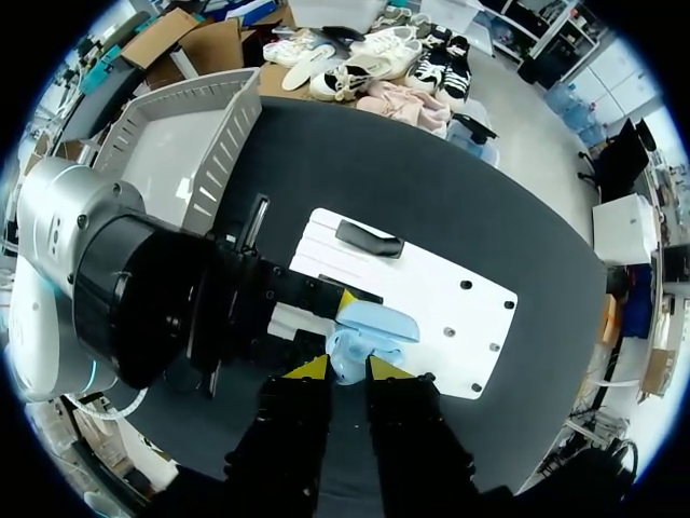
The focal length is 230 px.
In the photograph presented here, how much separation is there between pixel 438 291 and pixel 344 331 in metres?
0.171

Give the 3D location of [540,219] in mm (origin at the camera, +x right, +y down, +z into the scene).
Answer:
(320, -86, 274)

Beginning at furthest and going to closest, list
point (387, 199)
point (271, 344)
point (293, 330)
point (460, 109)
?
point (460, 109)
point (387, 199)
point (293, 330)
point (271, 344)

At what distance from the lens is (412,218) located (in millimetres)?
265

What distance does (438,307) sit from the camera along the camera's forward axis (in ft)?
0.823

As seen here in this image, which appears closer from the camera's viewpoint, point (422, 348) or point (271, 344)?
point (271, 344)

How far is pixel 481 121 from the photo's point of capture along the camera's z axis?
1.062 m

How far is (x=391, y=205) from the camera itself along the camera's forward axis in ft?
0.868

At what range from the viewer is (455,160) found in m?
0.273

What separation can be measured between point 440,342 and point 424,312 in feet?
0.146

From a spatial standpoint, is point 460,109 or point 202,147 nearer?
point 202,147

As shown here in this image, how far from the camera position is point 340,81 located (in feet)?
1.514

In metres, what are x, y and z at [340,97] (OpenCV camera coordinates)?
(-0.027, -0.487, 0.505)

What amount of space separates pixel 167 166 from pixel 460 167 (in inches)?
18.29

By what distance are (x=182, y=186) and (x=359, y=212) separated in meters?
0.271

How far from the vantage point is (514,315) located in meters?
0.263

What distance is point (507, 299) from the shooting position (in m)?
0.255

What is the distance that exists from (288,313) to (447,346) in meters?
0.194

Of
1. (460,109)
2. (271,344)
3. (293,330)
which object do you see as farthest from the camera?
(460,109)

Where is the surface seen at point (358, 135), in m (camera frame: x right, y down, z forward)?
(0.012, -0.184, 0.270)

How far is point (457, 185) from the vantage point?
0.887 feet

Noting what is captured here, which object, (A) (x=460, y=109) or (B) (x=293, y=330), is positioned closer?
(B) (x=293, y=330)

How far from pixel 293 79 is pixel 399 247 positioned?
27.28 inches
